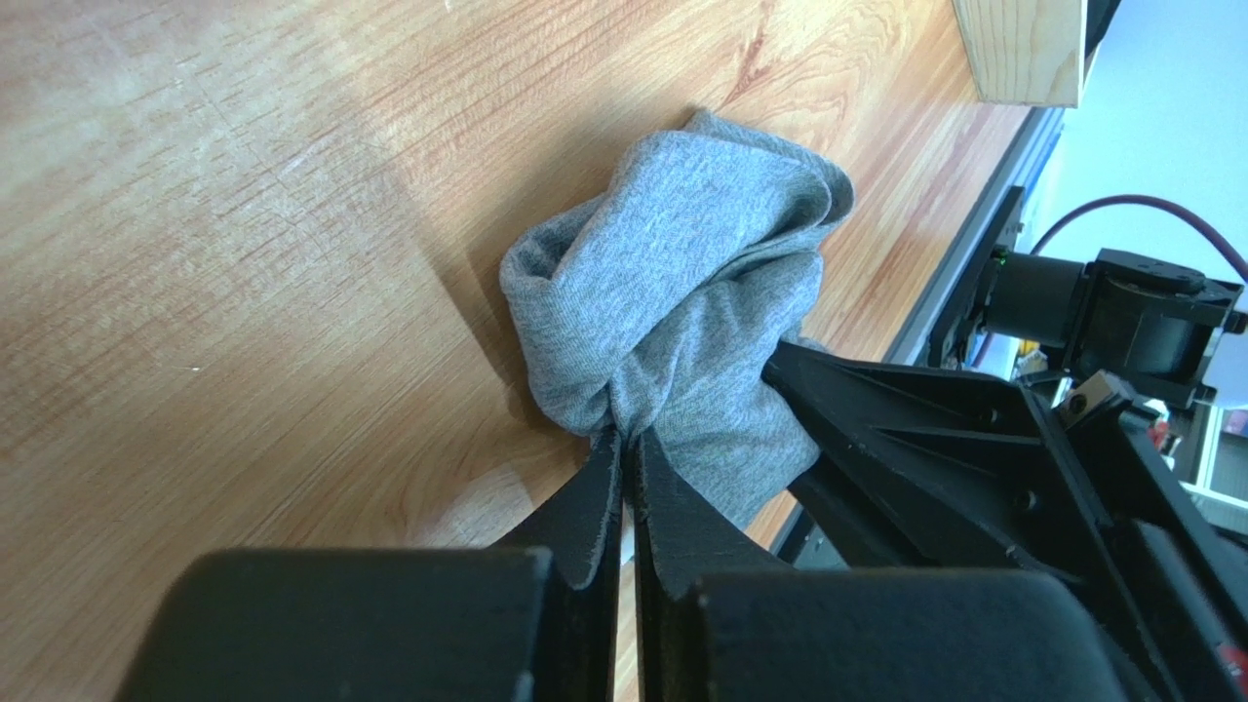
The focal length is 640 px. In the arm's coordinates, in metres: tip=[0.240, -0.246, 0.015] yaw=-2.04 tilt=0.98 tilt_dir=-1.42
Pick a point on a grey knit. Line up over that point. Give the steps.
Grey knit: pixel (660, 284)
Where the gripper would land: (593, 423)
Gap right in the image ≈ -0.001 m
Gap up in the image ≈ 0.039 m
Image right, in the arm's axes = (cos(yaw), sin(yaw)) = (cos(-2.04), sin(-2.04)) = (-0.452, -0.892)
Image up, in the arm's axes = (-sin(yaw), cos(yaw)) = (0.892, -0.452)
Move = gap right * image right + gap up * image up = -0.001 * (-0.452, -0.892) + 0.039 * (0.892, -0.452) = (0.035, -0.017) m
New position = tip + move = (0.240, -0.246) + (0.035, -0.017) = (0.275, -0.263) m
Distance to move = sqrt(0.035^2 + (-0.017)^2) = 0.039 m
Already lined up (within 0.02 m)? 0.039 >= 0.02, so no
